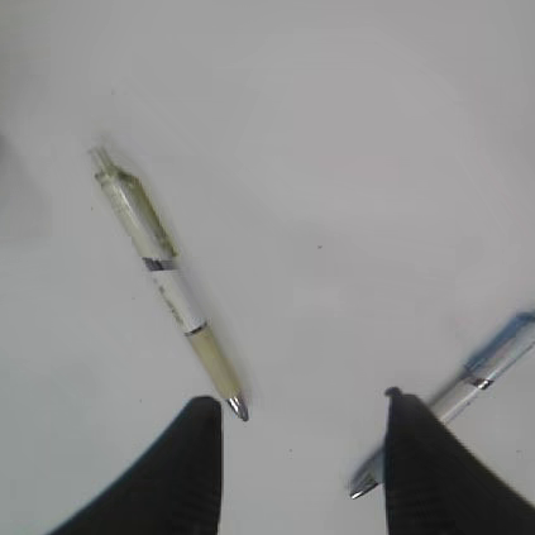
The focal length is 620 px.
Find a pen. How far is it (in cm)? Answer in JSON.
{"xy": [129, 199], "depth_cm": 28.2}
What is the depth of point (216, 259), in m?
0.30
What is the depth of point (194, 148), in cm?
28.8
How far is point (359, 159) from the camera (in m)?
0.30
